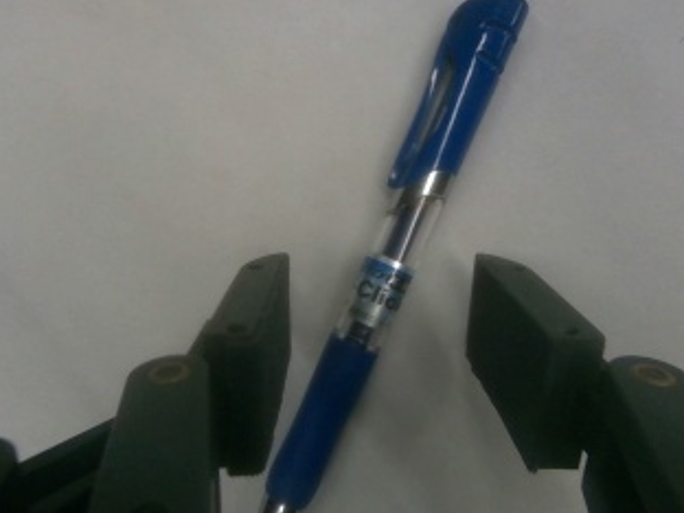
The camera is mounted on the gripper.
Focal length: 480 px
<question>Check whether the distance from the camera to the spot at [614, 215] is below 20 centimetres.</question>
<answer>yes</answer>
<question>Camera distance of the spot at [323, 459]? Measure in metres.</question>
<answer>0.108 metres</answer>
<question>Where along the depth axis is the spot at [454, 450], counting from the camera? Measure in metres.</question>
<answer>0.113 metres</answer>
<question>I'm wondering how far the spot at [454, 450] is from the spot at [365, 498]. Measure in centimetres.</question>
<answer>2.4 centimetres</answer>
